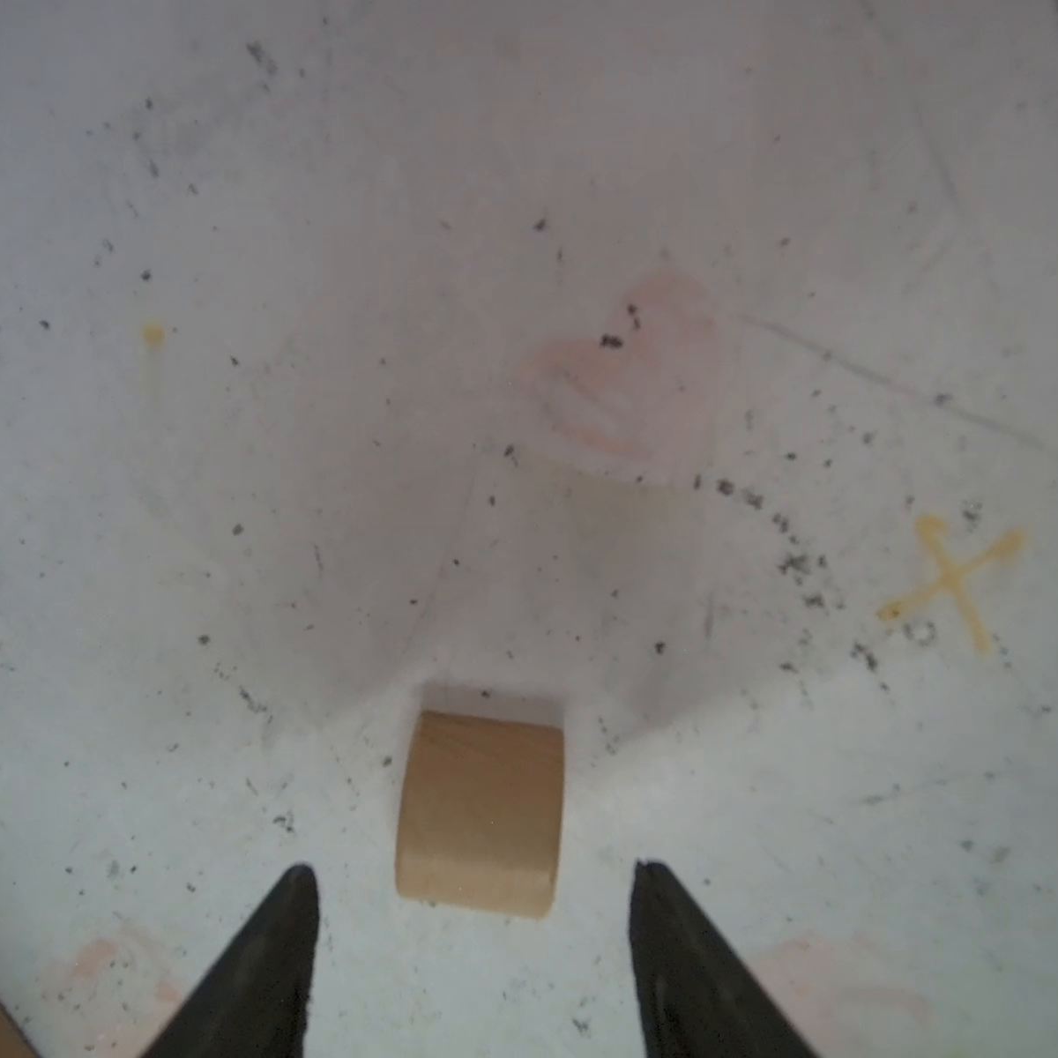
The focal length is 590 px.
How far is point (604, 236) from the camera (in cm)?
9.9
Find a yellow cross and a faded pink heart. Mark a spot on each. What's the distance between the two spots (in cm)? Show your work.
Yellow cross: at (951, 583), depth ≈ 10.5 cm
Faded pink heart: at (636, 376), depth ≈ 10.3 cm
Difference across the image ≈ 6.6 cm
Depth difference = 10.5 - 10.3 = 0.2 cm
Total distance = √(difference across the image² + depth difference²) = √(6.6² + 0.2²) = 6.6 cm
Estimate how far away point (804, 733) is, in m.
0.113
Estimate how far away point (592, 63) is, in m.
0.094
